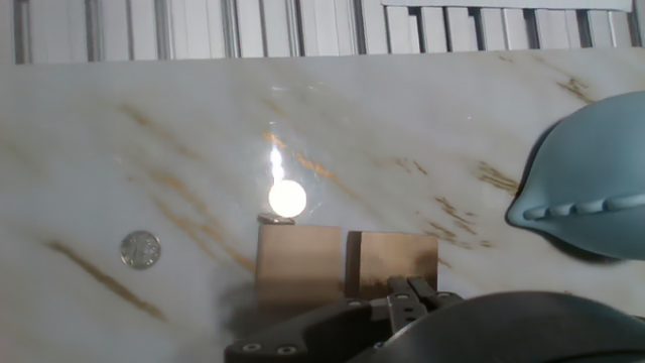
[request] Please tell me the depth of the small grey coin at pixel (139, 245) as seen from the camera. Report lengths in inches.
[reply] 11.7 inches
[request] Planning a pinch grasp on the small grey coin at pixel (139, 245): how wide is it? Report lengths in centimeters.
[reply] 2.4 centimeters
